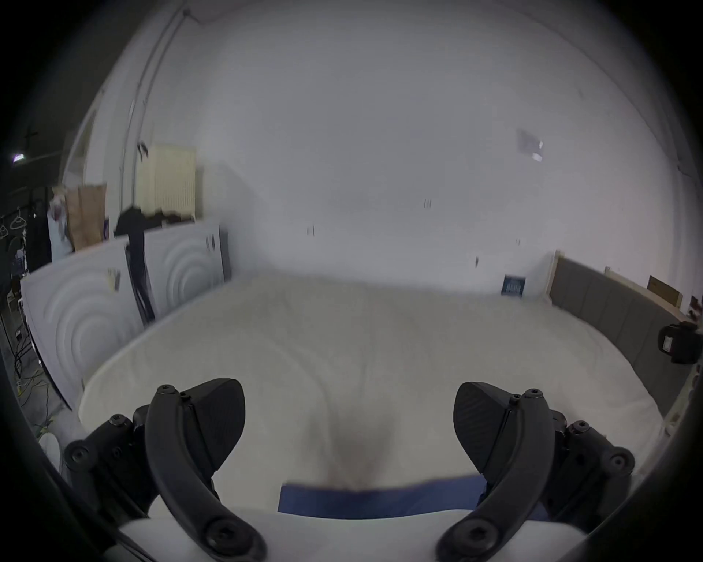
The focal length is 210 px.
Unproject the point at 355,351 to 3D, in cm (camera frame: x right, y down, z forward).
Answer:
(1.0, 19.8, 57.2)

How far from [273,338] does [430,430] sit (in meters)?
0.493

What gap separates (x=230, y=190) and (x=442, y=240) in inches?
53.94

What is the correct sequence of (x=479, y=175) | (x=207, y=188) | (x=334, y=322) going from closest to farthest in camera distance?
(x=334, y=322) < (x=479, y=175) < (x=207, y=188)

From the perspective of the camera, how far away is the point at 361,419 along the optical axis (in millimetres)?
366

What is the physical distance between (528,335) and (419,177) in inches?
36.49

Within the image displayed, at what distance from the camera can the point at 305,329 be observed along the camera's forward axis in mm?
664

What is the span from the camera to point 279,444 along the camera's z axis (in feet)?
0.957

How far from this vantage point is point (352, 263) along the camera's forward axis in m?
1.197

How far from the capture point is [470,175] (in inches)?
36.85

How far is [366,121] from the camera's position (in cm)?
92.3

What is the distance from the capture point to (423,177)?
98.8 centimetres

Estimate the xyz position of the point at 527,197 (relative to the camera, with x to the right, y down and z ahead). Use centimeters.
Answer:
(106.1, -51.7, 89.7)

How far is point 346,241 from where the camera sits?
1.164 m

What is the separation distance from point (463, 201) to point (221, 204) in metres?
1.533

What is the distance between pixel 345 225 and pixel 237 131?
3.315ft

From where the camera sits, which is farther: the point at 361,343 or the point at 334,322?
the point at 334,322

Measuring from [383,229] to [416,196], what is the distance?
26.1 centimetres

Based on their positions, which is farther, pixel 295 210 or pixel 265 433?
pixel 295 210

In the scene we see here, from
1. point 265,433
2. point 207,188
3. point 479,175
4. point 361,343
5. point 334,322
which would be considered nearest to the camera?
point 265,433

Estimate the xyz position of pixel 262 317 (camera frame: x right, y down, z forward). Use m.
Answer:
(-0.324, 0.129, 0.706)

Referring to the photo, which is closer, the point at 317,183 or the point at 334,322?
the point at 334,322

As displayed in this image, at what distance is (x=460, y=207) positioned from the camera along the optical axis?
1.005 meters
